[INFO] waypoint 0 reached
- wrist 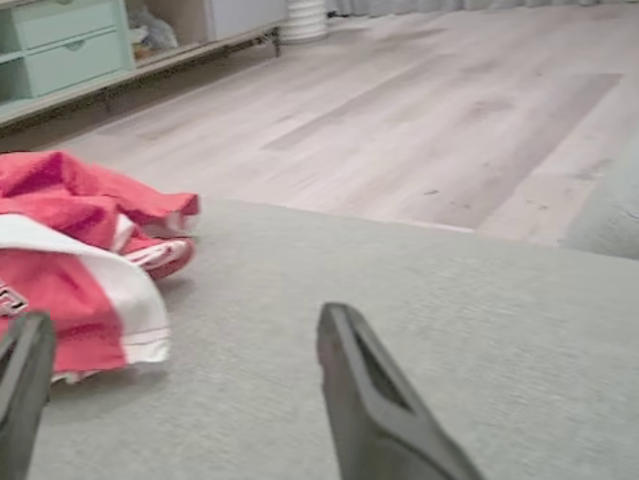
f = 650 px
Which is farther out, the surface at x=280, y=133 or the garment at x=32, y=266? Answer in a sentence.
The surface at x=280, y=133, it's more distant.
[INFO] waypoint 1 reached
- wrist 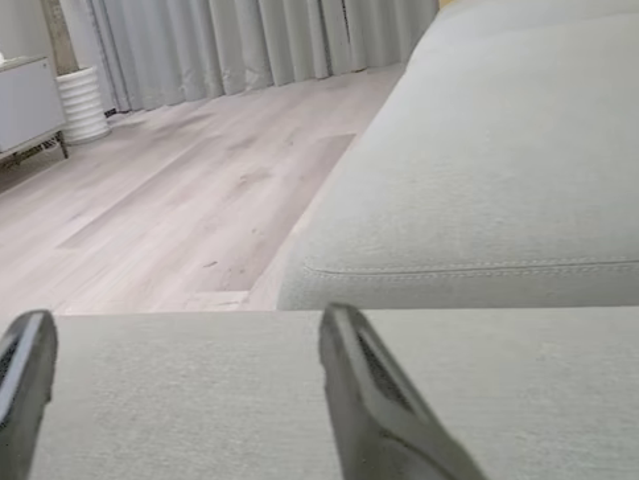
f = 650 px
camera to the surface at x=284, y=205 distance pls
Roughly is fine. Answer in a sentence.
That's 6 ft.
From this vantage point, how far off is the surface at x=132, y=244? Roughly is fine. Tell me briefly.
Maybe 6 ft.
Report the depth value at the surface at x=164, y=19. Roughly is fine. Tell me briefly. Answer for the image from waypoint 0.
Close to 9 ft.
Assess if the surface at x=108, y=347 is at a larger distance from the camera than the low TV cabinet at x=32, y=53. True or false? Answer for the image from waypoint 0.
False
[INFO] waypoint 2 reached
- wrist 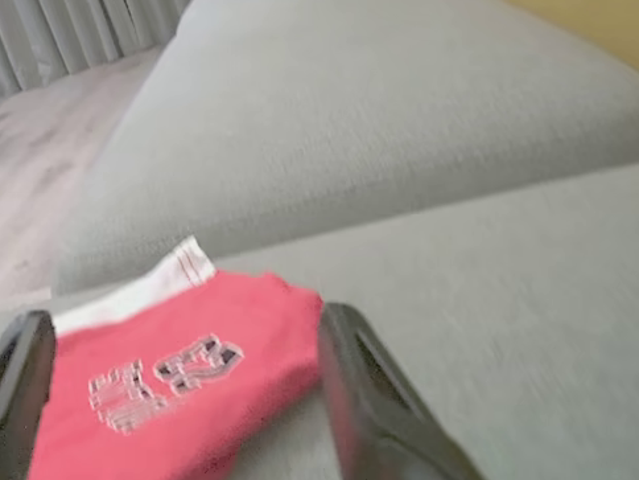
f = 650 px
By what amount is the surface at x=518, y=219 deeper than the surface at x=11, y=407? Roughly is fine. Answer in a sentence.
It's 1 ft farther away.
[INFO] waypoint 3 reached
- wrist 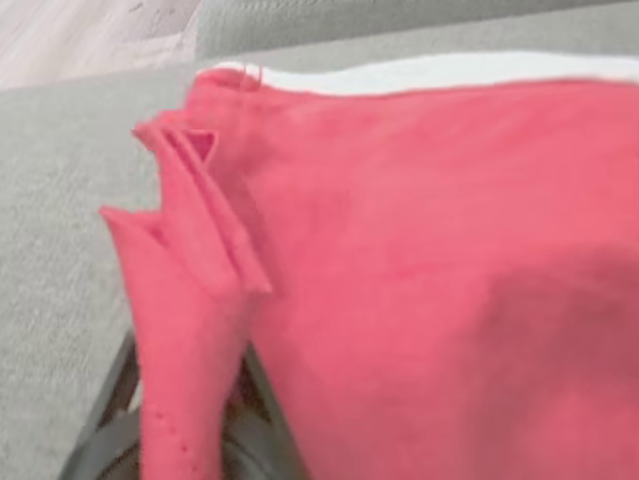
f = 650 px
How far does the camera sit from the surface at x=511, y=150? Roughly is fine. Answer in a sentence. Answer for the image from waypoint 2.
It's roughly 2 ft from the lens.
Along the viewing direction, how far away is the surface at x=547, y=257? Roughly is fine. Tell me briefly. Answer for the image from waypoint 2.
Roughly 1 ft from the viewpoint.
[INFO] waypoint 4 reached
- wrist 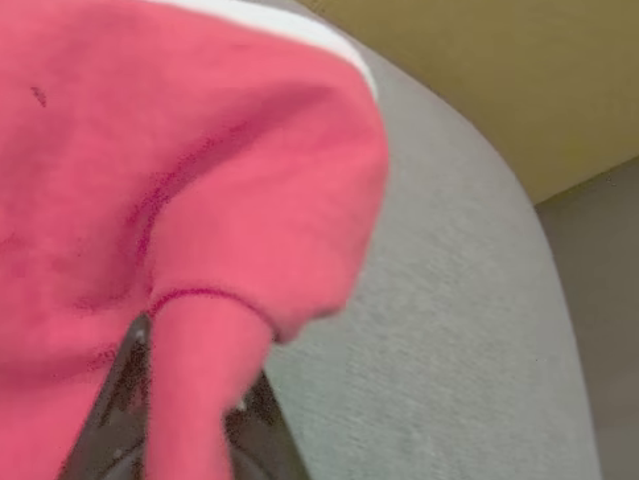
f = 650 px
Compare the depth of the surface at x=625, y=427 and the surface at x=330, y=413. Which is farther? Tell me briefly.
Probably the surface at x=625, y=427.
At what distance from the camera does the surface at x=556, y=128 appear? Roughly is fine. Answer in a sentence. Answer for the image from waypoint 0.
I'd say 6 ft.
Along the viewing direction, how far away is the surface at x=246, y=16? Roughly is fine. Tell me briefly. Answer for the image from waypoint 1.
12 ft from the camera.
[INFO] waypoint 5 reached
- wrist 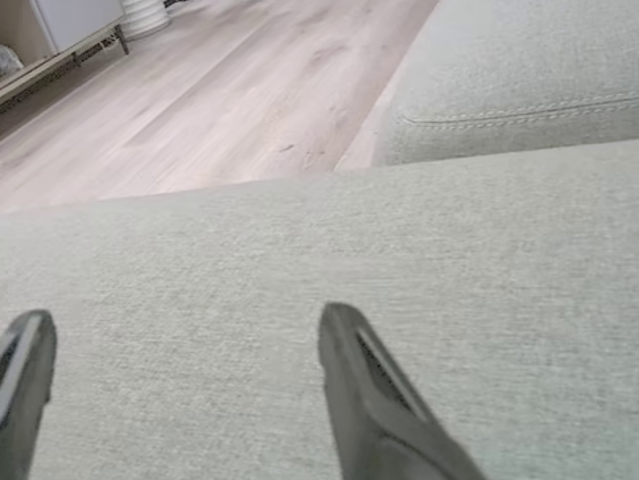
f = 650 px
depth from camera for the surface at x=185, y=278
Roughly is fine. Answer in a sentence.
Its depth is about 1 ft.
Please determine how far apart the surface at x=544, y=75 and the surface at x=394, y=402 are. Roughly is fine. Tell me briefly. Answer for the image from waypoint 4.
1 ft or so.
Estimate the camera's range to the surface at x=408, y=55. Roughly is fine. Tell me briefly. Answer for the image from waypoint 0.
Looks like 9 ft.
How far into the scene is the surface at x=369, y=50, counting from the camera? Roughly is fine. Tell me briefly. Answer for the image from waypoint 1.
12 ft.
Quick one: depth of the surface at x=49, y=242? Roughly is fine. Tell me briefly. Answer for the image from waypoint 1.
Roughly 6 ft.
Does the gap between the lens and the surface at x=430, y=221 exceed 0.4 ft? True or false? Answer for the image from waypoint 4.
True
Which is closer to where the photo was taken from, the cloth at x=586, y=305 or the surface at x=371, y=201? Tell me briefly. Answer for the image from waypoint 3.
Should be the cloth at x=586, y=305.
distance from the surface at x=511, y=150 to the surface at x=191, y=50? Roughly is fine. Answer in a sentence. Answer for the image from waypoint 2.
I'd say 2 ft.
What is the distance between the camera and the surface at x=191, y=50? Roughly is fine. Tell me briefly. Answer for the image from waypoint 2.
Roughly 4 ft.
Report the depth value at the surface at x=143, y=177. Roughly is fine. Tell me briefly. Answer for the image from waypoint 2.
2 ft.
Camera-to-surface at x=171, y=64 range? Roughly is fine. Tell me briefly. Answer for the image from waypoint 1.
Depth: 13 ft.
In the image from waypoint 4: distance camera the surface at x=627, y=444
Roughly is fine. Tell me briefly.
2 ft, roughly.
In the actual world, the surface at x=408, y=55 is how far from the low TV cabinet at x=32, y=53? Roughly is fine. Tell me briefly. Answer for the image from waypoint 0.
Estimated: 5 ft.
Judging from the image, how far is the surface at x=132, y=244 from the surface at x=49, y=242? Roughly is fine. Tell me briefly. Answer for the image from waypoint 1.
Roughly 1 ft.
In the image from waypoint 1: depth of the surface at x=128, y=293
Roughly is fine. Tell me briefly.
About 5 ft from the camera.
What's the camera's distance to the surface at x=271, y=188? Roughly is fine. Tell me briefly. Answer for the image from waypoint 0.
About 5 ft from the camera.
